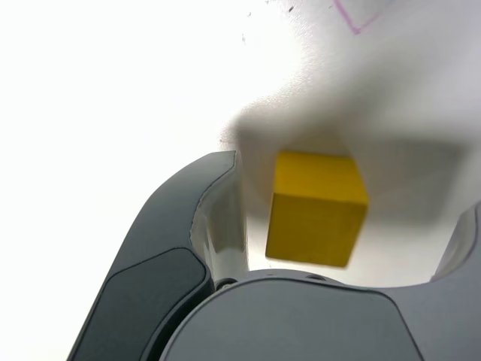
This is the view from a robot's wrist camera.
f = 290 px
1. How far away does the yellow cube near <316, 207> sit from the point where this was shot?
About 12.5 centimeters.
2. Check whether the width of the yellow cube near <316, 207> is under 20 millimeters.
no
